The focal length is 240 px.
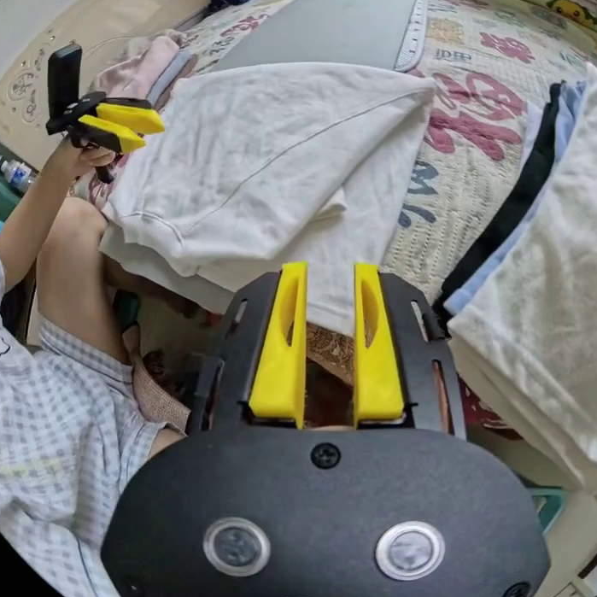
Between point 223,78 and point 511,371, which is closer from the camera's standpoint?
point 511,371

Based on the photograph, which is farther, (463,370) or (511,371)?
(463,370)

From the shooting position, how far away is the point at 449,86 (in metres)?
0.343

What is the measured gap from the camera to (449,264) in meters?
0.304

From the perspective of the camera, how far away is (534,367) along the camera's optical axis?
0.167 metres

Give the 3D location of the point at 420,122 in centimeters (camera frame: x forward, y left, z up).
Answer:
(34.6, -23.1, 33.7)

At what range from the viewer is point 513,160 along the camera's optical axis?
279mm

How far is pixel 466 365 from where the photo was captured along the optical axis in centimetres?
22.8

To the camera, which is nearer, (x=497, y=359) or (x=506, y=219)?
(x=497, y=359)

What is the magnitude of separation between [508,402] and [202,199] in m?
0.569

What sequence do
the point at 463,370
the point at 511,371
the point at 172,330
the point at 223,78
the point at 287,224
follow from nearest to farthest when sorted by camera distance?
the point at 511,371
the point at 463,370
the point at 287,224
the point at 223,78
the point at 172,330

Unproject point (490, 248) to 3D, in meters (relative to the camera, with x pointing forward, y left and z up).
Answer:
(0.254, -0.257, 0.061)

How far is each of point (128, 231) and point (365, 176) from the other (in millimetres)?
527

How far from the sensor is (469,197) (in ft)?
0.998

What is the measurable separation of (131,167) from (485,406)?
953mm

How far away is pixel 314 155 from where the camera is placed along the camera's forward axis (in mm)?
349

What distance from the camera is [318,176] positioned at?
0.339 metres

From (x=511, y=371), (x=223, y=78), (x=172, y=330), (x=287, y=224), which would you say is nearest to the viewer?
(x=511, y=371)

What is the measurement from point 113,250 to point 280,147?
0.530 m

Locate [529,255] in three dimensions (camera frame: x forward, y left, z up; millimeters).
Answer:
(180, -247, 39)

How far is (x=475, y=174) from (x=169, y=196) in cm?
60.8

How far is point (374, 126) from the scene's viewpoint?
33.2 cm

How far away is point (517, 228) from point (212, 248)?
44.3 centimetres
